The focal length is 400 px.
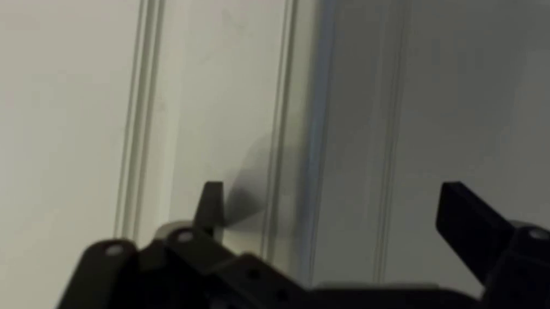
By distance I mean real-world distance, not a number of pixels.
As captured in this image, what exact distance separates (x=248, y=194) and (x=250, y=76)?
0.150ft

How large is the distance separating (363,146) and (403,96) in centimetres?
6.8

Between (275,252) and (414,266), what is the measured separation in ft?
1.025

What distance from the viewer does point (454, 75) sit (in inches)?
16.70

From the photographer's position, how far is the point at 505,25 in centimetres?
44.1

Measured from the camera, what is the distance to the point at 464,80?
1.402 feet

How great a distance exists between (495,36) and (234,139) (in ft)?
1.304

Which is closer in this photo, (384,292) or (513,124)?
(384,292)

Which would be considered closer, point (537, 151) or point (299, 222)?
point (299, 222)

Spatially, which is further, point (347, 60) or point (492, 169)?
point (492, 169)

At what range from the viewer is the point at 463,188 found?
6.00 inches

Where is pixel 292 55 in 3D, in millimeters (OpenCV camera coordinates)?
(6, -37, 148)

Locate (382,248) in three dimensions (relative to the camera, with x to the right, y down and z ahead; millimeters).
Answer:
(107, 94, 404)

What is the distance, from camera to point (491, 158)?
434 mm

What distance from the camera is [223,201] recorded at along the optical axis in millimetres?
149

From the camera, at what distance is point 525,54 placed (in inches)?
17.54

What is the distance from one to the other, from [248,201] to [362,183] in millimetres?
264

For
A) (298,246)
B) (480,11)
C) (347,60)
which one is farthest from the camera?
(480,11)

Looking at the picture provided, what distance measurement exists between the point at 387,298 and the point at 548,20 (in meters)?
0.489

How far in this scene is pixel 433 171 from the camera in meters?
0.417

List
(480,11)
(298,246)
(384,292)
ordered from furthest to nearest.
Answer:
(480,11)
(298,246)
(384,292)

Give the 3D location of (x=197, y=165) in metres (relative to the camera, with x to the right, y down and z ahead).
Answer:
(-0.032, 0.005, 0.165)

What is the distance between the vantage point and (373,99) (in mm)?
401
